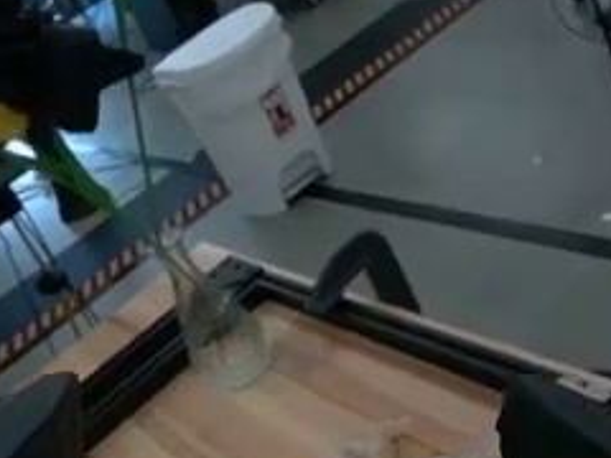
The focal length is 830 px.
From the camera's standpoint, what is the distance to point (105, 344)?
0.840 m

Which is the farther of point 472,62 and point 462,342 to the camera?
point 472,62

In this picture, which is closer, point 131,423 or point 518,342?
point 131,423

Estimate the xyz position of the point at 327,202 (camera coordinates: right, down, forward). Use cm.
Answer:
(6.4, -8.6, 278.5)

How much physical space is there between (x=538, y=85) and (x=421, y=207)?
2.274 ft

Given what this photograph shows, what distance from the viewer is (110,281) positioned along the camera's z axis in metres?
2.886

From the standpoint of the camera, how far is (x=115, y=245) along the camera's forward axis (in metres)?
3.122

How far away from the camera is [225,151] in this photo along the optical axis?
109.06 inches

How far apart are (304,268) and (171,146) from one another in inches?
60.43

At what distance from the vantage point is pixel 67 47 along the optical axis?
47.9cm

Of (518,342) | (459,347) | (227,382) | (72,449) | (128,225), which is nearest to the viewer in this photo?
(72,449)

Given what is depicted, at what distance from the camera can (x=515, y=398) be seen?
0.105m

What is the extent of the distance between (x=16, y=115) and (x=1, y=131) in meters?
0.018

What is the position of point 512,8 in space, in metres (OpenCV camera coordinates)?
(0.832, -0.894, 3.511)

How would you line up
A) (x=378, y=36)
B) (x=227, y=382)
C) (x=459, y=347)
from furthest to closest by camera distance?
1. (x=378, y=36)
2. (x=227, y=382)
3. (x=459, y=347)

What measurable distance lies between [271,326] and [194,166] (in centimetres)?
279.4

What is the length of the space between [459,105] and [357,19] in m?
1.387

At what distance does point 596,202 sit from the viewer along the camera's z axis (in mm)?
2203

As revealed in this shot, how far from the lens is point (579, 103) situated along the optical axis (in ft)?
8.735

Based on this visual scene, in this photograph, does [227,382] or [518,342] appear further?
[518,342]

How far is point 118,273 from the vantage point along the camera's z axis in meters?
2.921

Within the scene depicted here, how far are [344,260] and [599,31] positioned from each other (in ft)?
8.408

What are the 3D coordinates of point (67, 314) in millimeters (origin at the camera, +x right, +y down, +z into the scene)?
(-811, 290, 2740)
